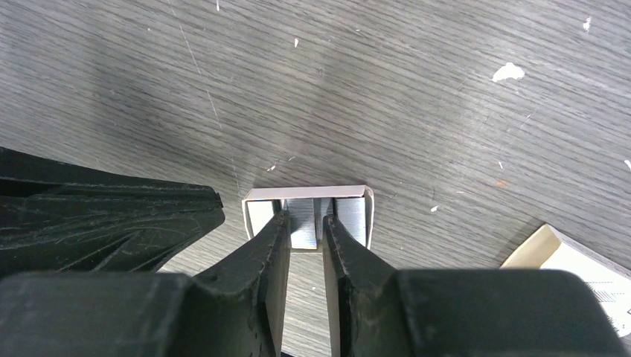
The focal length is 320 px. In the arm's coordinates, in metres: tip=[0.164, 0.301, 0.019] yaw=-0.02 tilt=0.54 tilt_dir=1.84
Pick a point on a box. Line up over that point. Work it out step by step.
Box: pixel (548, 251)
Going straight down, the gripper lands at: (306, 219)
Offset right in the image ≈ 0.103 m
Offset up in the image ≈ -0.004 m
Image right, in the arm's axes = (cos(yaw), sin(yaw)) = (cos(-0.02), sin(-0.02)) = (1.000, -0.020)
Image up, in the arm's axes = (-sin(yaw), cos(yaw)) = (0.020, 1.000)
Move = offset right × image right + offset up × image up = 0.103 × (1.000, -0.020) + (-0.004) × (0.020, 1.000) = (0.103, -0.006) m
Goal = tip + move = (0.164, 0.301) + (0.103, -0.006) = (0.267, 0.295) m
Length of the move = √(0.103² + (-0.006)²) = 0.103 m
Lined up before the move (within 0.02 m)? 0.103 ≥ 0.02, so no
